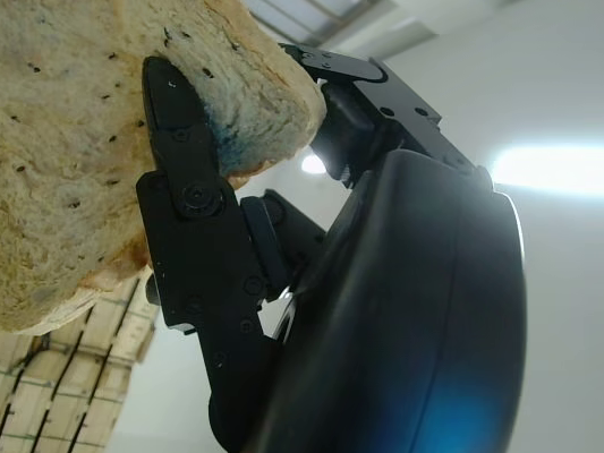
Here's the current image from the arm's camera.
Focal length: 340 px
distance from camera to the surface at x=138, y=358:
2.97 m.
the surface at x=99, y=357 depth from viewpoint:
2.80 m.
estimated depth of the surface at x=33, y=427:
2.51 m.
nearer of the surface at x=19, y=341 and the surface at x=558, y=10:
The surface at x=558, y=10.
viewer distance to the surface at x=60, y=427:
2.56 m.
